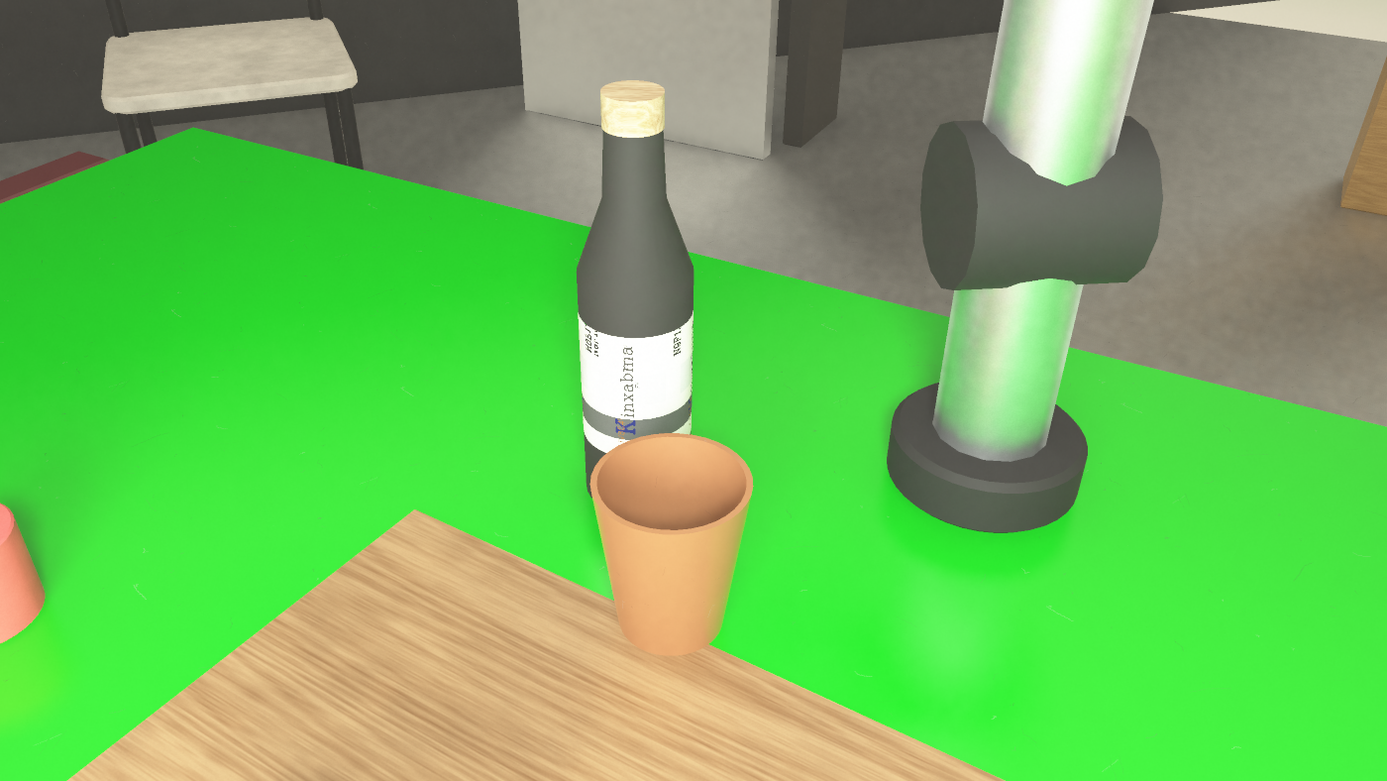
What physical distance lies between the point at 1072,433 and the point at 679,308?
0.243 m

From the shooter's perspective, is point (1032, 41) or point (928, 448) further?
point (928, 448)

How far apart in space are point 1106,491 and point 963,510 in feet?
0.331

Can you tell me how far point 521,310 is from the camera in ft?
2.677

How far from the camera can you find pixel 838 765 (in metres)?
0.490

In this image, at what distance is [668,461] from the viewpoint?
54.9cm

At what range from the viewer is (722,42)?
2.859 m

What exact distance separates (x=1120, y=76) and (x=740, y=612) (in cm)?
30.8

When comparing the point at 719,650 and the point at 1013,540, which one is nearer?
the point at 719,650

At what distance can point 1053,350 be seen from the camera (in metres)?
0.582

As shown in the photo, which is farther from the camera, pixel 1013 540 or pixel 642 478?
pixel 1013 540

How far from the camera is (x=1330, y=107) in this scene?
3.390m

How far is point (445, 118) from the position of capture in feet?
10.494

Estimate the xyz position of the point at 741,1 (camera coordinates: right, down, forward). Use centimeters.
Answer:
(11.8, -95.8, 278.1)

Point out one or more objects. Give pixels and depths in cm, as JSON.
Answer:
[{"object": "bottle", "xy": [634, 285], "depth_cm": 55.0}]

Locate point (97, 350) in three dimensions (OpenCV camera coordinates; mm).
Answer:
(-402, -27, 762)

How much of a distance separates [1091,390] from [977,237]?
260 millimetres

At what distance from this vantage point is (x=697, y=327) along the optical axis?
80.0cm
